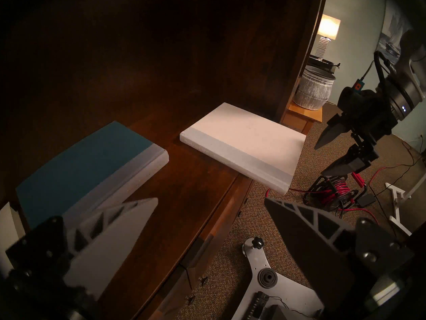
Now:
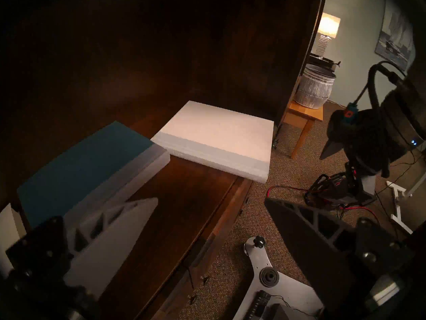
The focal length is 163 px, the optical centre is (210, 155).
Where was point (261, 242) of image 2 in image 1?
[260, 243]
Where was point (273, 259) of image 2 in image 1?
[272, 260]
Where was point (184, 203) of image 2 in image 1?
[183, 203]
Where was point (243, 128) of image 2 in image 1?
[242, 129]
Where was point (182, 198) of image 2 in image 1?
[180, 198]
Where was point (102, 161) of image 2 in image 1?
[101, 161]
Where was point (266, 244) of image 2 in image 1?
[265, 245]
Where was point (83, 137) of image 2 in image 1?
[82, 137]
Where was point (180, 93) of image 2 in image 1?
[180, 94]
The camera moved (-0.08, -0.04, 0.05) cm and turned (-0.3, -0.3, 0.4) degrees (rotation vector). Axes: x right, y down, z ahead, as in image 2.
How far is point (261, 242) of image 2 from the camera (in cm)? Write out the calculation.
Same point in image 1: (260, 243)
Lens distortion: small
Corrected for the turn = (260, 243) rotated by (0.3, 0.3, -0.4) degrees = (261, 242)
Parallax in x = 261 - 261 = 0 px, too small to triangulate
Depth by eye: about 78.0 cm
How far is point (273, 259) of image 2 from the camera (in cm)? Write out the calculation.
Same point in image 1: (272, 260)
Lens distortion: too large to triangulate
Depth by eye: about 87.1 cm
